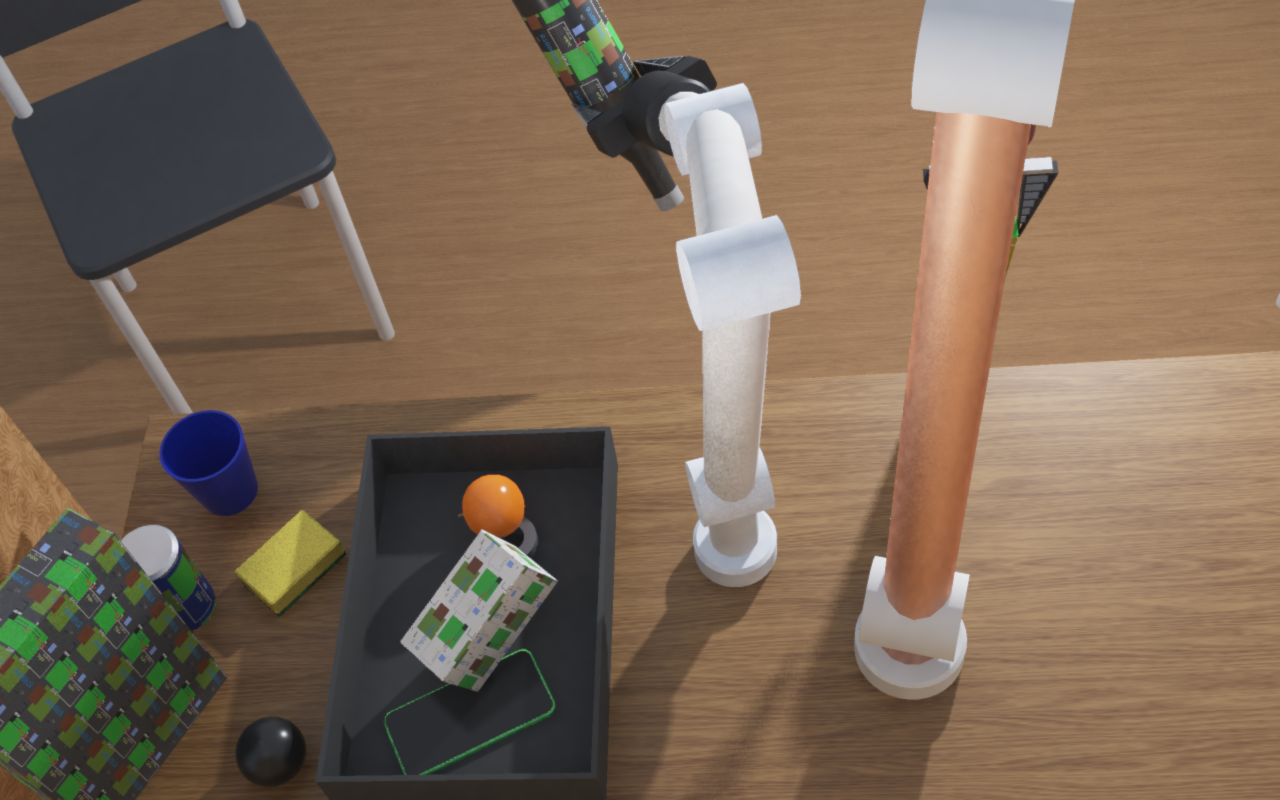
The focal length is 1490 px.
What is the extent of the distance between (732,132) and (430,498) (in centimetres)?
58.5

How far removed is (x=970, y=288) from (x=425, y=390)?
1.702m

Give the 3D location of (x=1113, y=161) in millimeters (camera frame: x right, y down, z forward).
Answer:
(884, -445, 2787)

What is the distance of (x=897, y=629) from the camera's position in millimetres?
1361

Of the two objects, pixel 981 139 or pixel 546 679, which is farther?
pixel 546 679

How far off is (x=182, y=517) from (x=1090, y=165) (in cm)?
185.6

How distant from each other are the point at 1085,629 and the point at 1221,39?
1884mm

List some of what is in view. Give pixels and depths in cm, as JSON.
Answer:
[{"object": "box", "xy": [478, 612], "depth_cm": 142.2}, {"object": "ball", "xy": [270, 751], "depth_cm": 140.5}]

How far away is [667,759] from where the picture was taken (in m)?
1.429

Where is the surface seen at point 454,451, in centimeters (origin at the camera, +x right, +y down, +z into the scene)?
(-19.9, 5.5, 159.9)

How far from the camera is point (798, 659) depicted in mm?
1474

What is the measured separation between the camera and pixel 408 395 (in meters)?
2.638

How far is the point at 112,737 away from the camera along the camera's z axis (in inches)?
54.50

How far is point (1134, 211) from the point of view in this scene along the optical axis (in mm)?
2715

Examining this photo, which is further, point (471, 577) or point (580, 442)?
point (580, 442)

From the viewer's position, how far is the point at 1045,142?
2.830m

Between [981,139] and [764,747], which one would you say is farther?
[764,747]

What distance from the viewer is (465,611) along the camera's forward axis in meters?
1.427
